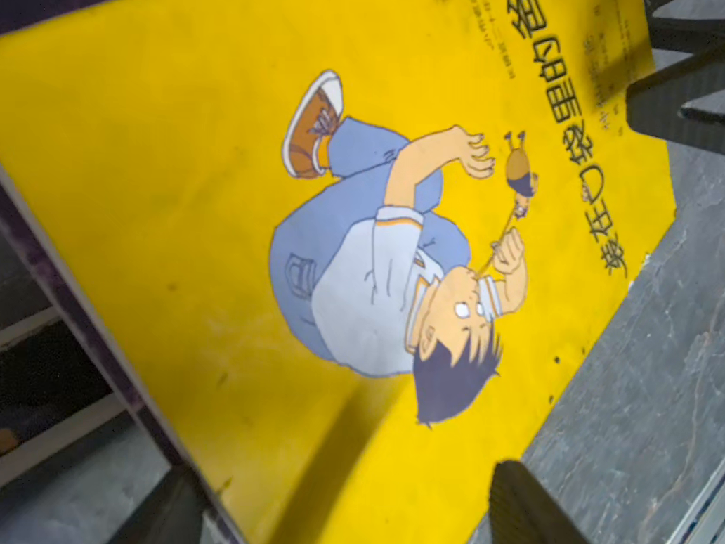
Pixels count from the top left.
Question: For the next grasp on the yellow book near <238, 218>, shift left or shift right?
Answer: Left

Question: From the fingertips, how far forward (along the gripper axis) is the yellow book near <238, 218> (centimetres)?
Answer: Approx. 2.3 cm

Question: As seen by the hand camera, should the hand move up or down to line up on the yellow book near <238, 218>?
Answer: Up

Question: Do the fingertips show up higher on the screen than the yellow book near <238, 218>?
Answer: No

